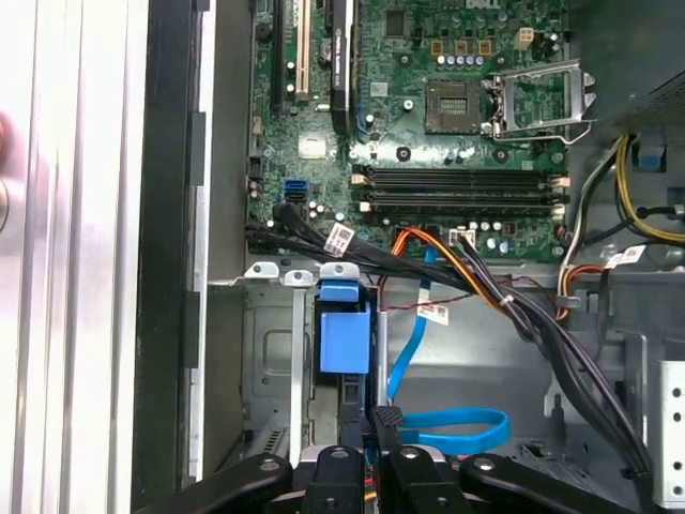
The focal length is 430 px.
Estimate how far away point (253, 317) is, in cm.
34.1
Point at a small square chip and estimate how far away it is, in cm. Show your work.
Position in the image: (453, 102)
Edges: (426, 107), (478, 107)
Size in pixels = 478 - 426 = 52 px
Physical size ≈ 4.0 cm
Distance from the camera = focal length × physical size / size in pixels = 430 × 4.0 / 52 = 33.1 cm
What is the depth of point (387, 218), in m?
0.315
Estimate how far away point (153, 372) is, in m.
0.170
